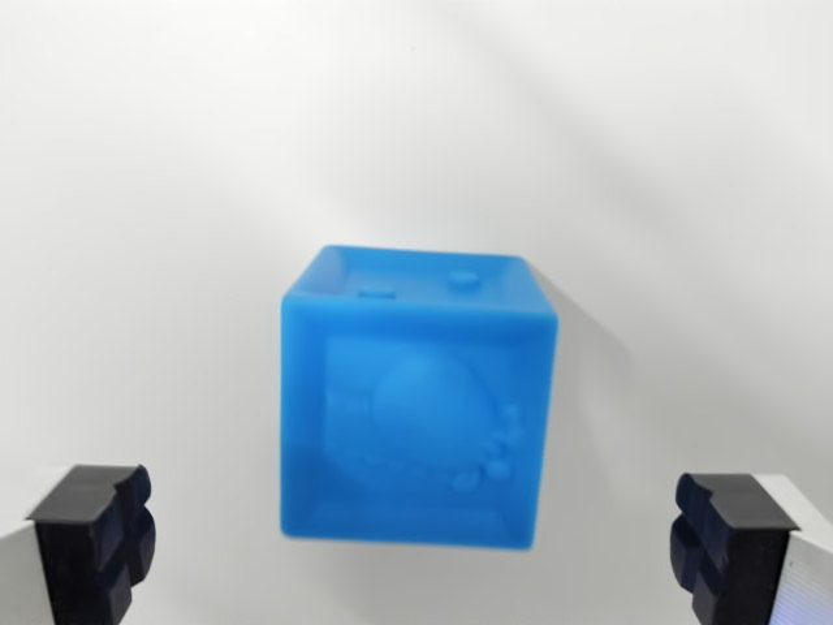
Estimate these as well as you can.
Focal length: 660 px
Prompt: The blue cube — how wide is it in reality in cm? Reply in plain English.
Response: The real-world width of the blue cube is close to 5.3 centimetres.

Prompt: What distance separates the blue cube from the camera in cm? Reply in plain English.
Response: From where the picture was taken, the blue cube is about 13.2 centimetres away.

